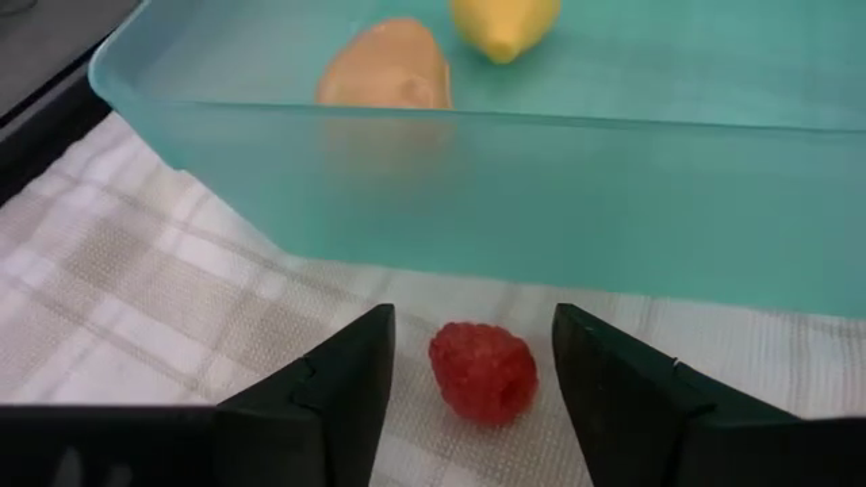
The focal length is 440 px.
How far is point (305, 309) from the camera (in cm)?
12.8
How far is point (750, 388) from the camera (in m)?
0.105
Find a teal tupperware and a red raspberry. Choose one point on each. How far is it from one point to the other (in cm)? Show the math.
Teal tupperware: at (639, 164), depth ≈ 7.4 cm
Red raspberry: at (482, 360), depth ≈ 10.3 cm
Gap in the image plane ≈ 4.7 cm
Depth gap = 10.3 - 7.4 = 2.9 cm
Total distance = √(gap in the image plane² + depth gap²) = √(4.7² + 2.9²) = 5.5 cm
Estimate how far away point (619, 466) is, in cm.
7.4
